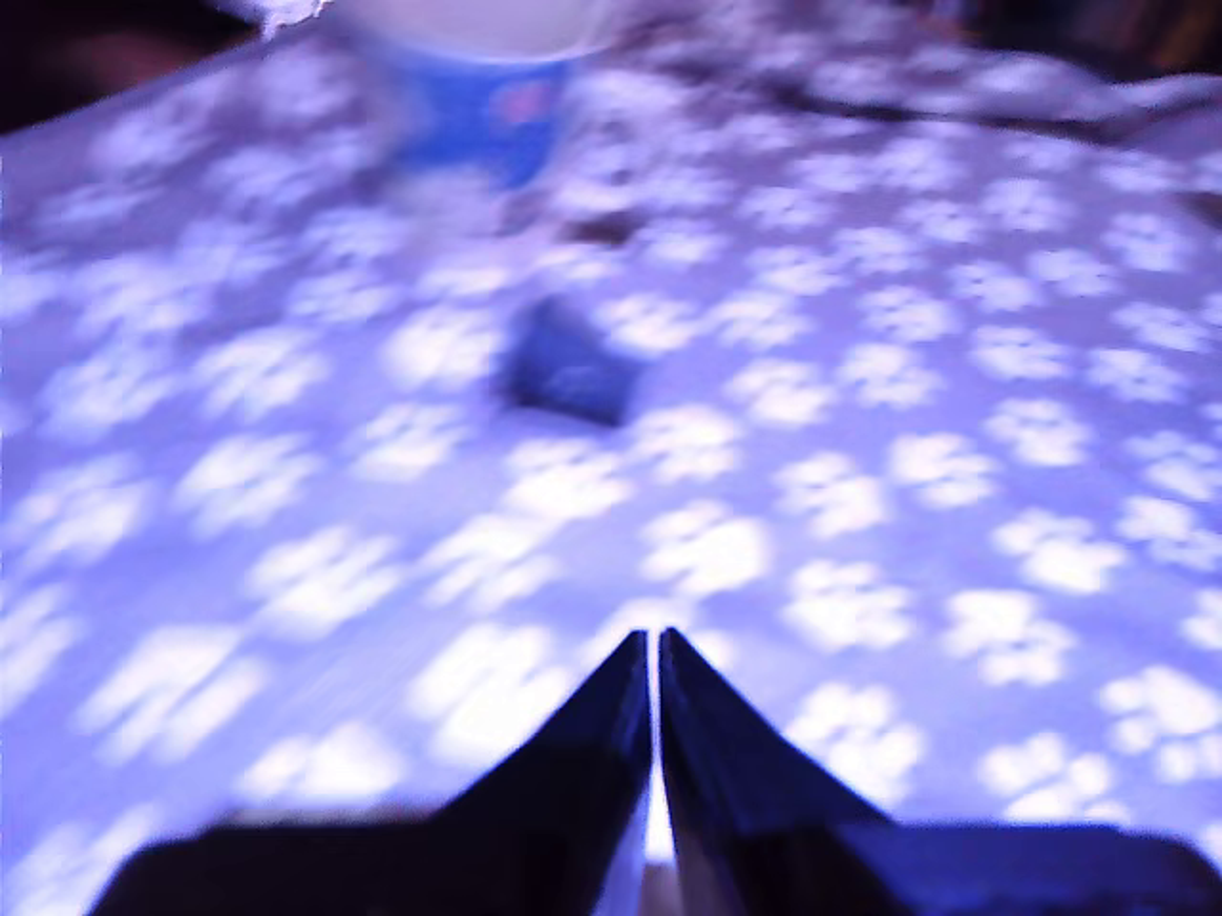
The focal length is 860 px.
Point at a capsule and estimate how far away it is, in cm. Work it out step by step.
Position in the image: (569, 365)
Endpoints: (514, 338), (633, 391)
Span in the image = sqrt((633 - 514)^2 + (391 - 338)^2) = 130 px
True span ≈ 3.9 cm
Distance = focal length * true span / span in the image = 860 * 3.9 / 130 = 25.8 cm
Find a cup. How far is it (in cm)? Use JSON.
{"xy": [480, 77], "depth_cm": 26.1}
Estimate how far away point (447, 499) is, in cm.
24.7
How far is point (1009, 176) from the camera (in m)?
0.402
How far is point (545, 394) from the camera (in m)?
0.263
